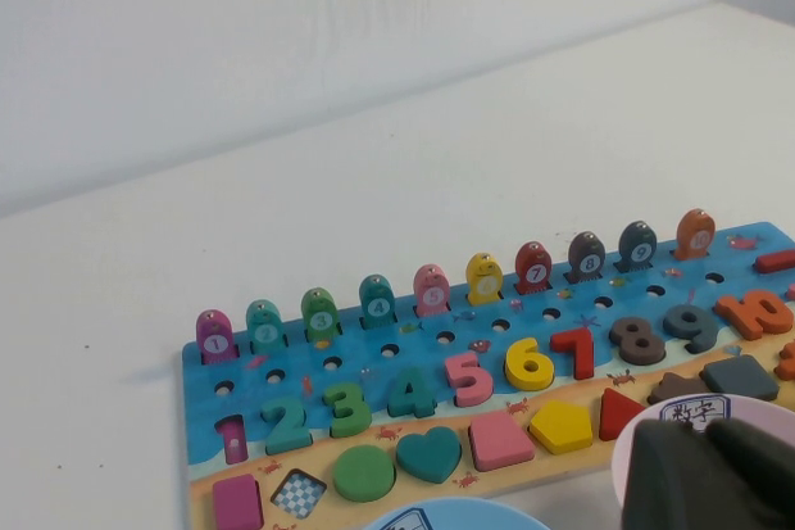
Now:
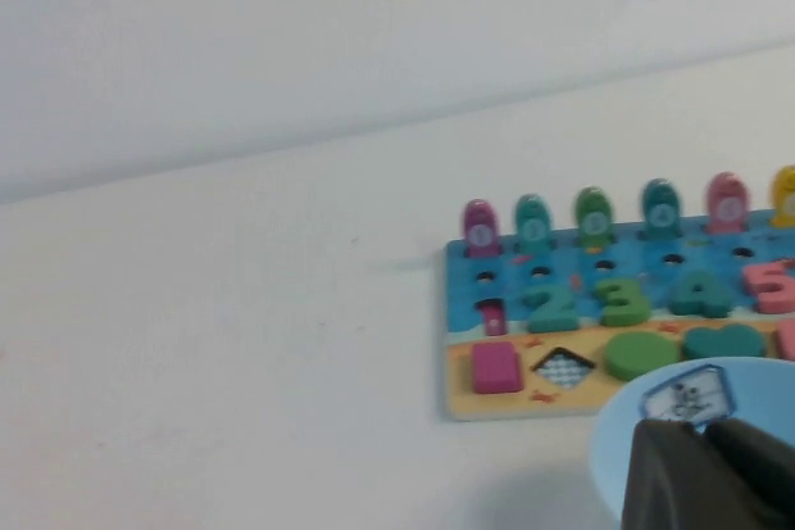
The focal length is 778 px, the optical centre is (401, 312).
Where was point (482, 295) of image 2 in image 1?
[221, 412]
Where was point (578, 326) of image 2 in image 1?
[311, 441]
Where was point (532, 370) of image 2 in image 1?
[272, 499]
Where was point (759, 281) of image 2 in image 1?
[457, 376]
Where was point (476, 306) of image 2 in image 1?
[216, 426]
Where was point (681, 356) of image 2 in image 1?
[395, 465]
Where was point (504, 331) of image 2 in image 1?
[244, 455]
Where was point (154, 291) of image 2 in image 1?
out of view
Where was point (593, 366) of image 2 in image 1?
[324, 485]
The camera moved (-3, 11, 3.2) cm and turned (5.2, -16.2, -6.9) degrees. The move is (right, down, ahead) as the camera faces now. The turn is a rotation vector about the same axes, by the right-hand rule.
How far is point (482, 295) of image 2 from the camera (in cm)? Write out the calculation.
Same point in image 1: (221, 412)
Lens distortion: small
Without the rotation = (221, 412) rotated by (-5.2, 16.2, 6.9) degrees = (428, 472)
Disparity in y = 472 - 295 = 177 px
Pixels from centre = 472 - 312 = 160 px
Depth = (focal length * move down - pixels from centre * move ahead) / disparity = (778 * 11 - 160 * 3.2) / 177 = (8558 - 512) / 177 = 8046 / 177 = 45.5 cm
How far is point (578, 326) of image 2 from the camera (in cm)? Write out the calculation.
Same point in image 1: (311, 441)
Lens distortion: small
Without the rotation = (311, 441) rotated by (-5.2, 16.2, 6.9) degrees = (513, 517)
Disparity in y = 517 - 326 = 191 px
Pixels from centre = 517 - 312 = 205 px
Depth = (focal length * move down - pixels from centre * move ahead) / disparity = (778 * 11 - 205 * 3.2) / 191 = (8558 - 656) / 191 = 7902 / 191 = 41.4 cm
